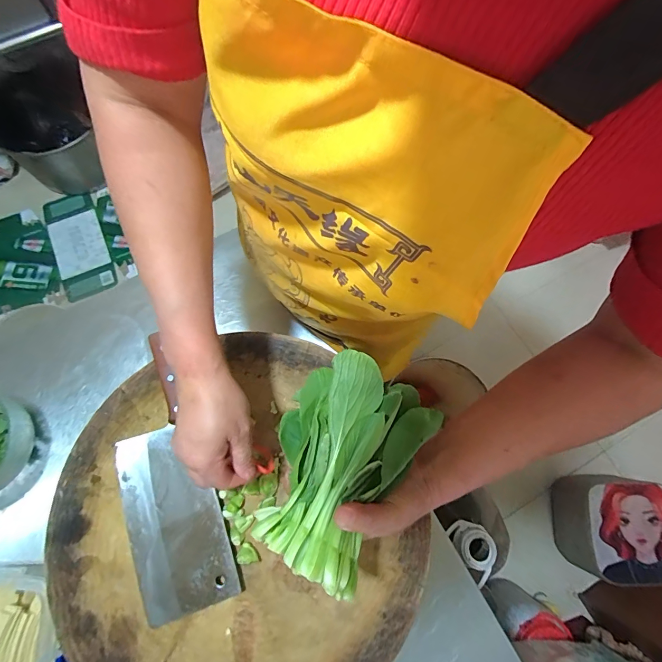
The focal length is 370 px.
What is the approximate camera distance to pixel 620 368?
0.279 metres

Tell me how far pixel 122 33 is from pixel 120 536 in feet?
1.477

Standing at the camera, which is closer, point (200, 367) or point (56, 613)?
point (200, 367)

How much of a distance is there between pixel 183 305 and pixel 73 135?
1.435 metres

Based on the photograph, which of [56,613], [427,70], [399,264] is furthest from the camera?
[56,613]

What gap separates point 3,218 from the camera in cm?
150.2

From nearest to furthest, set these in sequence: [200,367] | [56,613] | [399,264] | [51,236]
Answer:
[399,264]
[200,367]
[56,613]
[51,236]

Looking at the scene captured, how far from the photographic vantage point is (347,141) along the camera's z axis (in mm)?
183

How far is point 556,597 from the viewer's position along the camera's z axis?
3.669 ft

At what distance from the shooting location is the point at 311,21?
14.1 centimetres

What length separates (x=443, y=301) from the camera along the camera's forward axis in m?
0.241

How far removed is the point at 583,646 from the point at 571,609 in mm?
345

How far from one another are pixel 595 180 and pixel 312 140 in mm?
143

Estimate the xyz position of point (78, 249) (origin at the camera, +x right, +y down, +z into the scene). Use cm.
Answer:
(-101.9, -32.7, 147.6)

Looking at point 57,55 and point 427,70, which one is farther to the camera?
point 57,55

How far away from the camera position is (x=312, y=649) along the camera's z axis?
0.371 m

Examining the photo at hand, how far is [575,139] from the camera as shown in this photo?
5.77 inches

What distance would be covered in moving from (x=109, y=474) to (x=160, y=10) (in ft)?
1.413

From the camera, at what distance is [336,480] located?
29.0 centimetres

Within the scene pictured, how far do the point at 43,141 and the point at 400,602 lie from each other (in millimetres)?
1835

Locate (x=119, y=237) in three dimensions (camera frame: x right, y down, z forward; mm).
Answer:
(-853, -378, 1473)

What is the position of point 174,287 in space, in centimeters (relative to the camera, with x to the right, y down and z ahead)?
(-12.5, -3.4, 29.2)

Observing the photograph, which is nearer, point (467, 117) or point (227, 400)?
point (467, 117)
